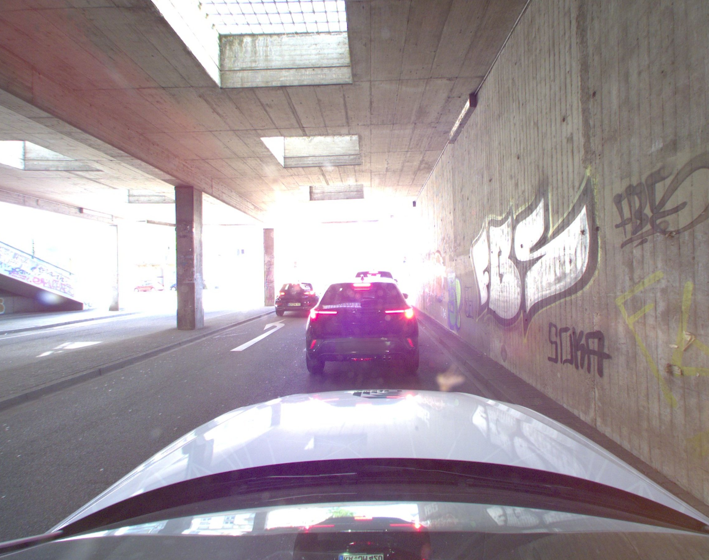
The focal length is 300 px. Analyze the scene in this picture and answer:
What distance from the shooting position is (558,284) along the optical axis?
3165mm

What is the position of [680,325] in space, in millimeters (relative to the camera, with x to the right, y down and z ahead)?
(2184, 301, 1867)

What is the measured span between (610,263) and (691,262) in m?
0.66

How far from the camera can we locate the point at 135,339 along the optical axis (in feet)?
25.2

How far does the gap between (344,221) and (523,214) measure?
14381 mm

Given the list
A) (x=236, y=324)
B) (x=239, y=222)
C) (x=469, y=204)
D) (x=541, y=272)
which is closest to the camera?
(x=541, y=272)

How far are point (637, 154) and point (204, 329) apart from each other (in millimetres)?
9679

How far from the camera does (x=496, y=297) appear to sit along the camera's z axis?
4808 mm

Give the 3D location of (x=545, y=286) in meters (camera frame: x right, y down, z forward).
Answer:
(2.28, 0.07, 3.41)

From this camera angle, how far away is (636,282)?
7.26ft

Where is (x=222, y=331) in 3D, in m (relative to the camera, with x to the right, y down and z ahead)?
(-3.77, 1.46, 8.96)

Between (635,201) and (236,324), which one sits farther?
(236,324)

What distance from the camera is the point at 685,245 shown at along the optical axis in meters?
1.82

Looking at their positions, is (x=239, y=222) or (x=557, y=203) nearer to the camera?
(x=557, y=203)

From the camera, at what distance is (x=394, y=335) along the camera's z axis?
14.3 feet

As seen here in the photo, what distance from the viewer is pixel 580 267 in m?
2.82

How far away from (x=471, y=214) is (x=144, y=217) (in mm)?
16977

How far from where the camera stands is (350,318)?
4.33 metres

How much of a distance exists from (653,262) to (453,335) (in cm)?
522

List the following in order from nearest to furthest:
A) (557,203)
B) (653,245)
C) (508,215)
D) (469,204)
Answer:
(653,245) → (557,203) → (508,215) → (469,204)

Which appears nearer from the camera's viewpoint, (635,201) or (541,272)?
(635,201)

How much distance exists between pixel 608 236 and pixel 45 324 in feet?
56.8

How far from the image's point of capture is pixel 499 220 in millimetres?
4613
